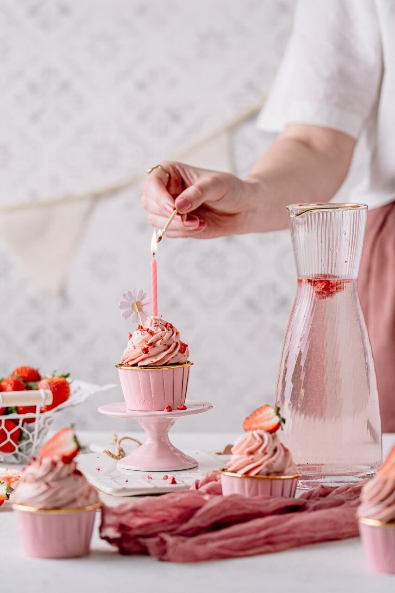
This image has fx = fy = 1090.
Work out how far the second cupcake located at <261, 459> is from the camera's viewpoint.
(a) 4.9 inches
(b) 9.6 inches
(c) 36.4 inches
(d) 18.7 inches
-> (c)
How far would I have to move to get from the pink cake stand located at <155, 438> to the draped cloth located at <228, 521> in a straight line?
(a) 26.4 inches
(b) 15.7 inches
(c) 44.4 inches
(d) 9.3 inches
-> (d)
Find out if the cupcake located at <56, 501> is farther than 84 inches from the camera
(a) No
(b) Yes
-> (a)
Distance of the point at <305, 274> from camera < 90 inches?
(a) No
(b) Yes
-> (b)
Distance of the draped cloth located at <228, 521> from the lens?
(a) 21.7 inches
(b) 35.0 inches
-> (b)
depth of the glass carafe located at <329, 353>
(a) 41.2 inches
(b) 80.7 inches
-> (a)
